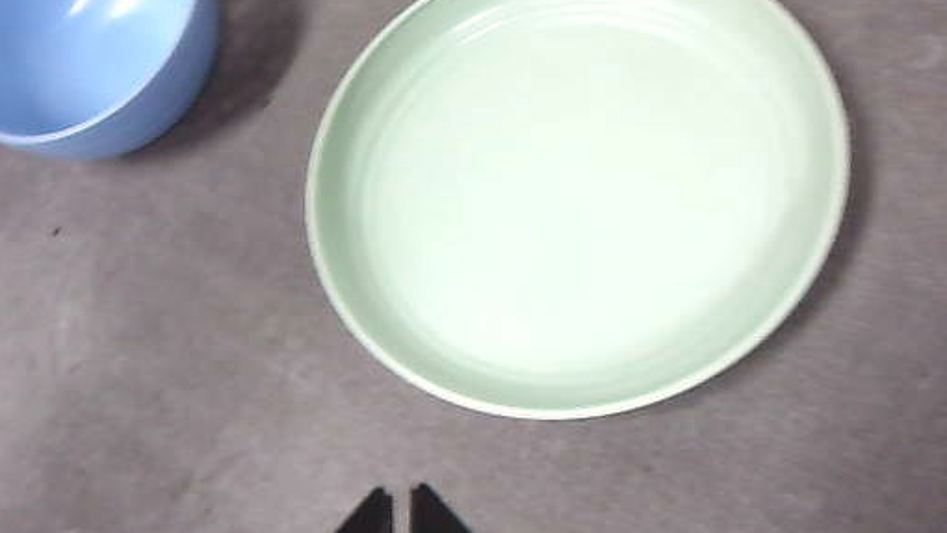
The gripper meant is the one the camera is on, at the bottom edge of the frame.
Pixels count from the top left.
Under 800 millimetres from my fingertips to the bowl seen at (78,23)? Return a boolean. true
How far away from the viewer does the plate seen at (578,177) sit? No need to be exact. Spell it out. three hundred forty-one millimetres
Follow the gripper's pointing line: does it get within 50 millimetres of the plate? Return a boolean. false
